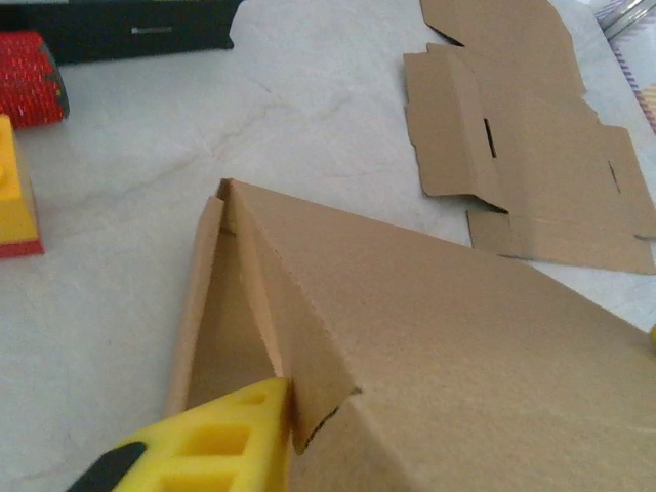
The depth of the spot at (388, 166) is 0.297 m.
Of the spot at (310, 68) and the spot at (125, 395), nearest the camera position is the spot at (125, 395).
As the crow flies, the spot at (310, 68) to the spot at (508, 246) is 0.207 m.
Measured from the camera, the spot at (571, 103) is 0.457 m away.
